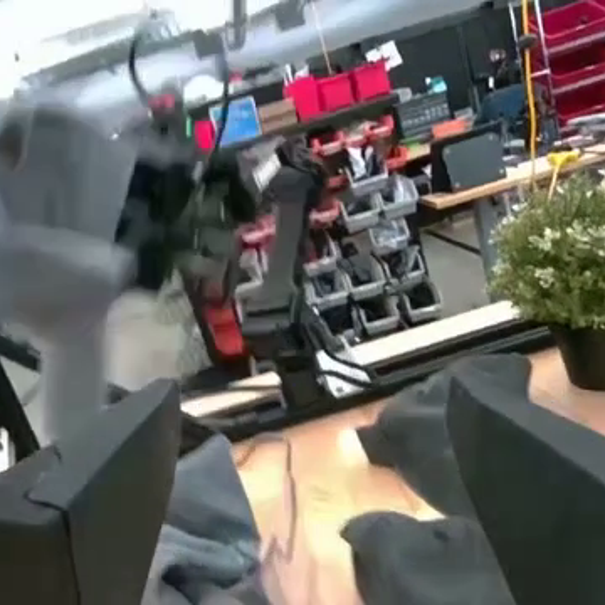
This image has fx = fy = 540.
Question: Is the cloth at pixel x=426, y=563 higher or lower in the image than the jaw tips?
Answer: lower

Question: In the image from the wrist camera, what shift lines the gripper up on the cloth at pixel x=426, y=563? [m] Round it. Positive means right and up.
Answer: (0.10, -0.22)

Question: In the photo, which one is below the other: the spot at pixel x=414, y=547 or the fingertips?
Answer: the spot at pixel x=414, y=547

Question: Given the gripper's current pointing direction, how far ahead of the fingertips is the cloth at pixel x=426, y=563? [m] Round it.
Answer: 0.17

